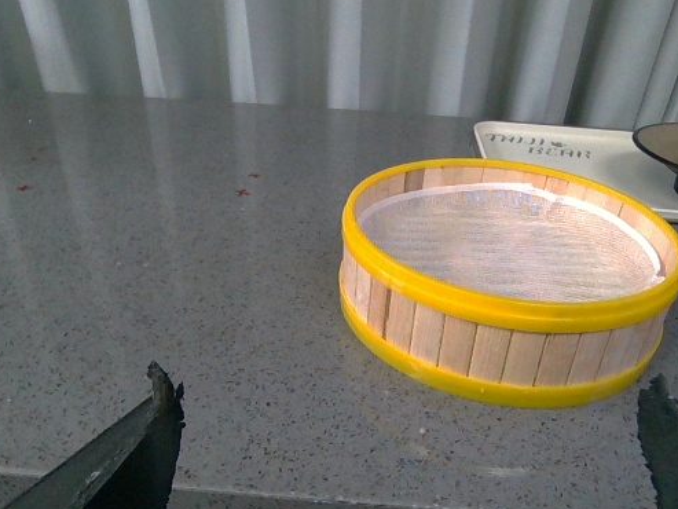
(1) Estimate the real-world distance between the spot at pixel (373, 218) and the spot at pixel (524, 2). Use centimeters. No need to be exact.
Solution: Around 53cm
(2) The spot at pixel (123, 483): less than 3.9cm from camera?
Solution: Nope
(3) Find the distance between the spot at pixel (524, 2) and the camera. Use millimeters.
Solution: Around 761mm
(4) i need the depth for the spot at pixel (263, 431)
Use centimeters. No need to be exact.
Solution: Around 28cm
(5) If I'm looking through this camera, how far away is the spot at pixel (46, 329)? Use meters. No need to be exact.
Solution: Around 0.35m
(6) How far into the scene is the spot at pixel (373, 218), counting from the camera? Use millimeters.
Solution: Around 407mm
